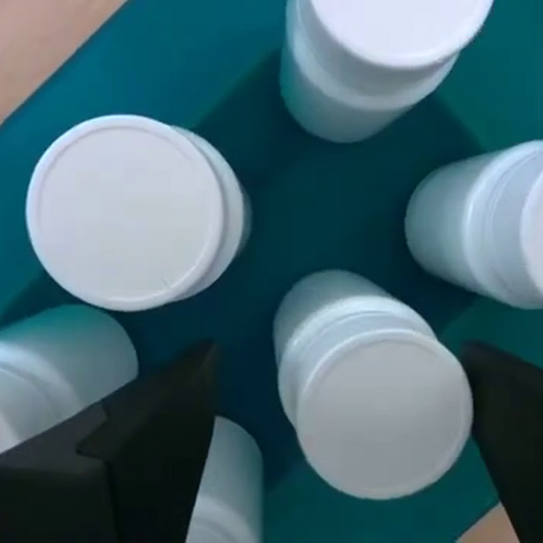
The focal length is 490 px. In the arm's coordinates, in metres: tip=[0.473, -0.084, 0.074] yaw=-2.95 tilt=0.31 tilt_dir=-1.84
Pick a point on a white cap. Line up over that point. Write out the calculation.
White cap: pixel (127, 201)
Going straight down, the gripper lands at: (341, 361)
Gap right in the picture ≈ -0.042 m
Gap up in the picture ≈ 0.035 m
Picture right, in the arm's axes = (cos(yaw), sin(yaw)) = (cos(-2.95), sin(-2.95)) = (-0.982, -0.190)
Picture up, in the arm's axes = (-sin(yaw), cos(yaw)) = (0.190, -0.982)
Move = gap right × picture right + gap up × picture up = -0.042 × (-0.982, -0.190) + 0.035 × (0.190, -0.982) = (0.048, -0.026) m
Goal = tip + move = (0.473, -0.084) + (0.048, -0.026) = (0.521, -0.110) m
Distance to move = √(0.048² + (-0.026)²) = 0.055 m
Lined up before the move (within 0.02 m)? 0.055 ≥ 0.02, so no
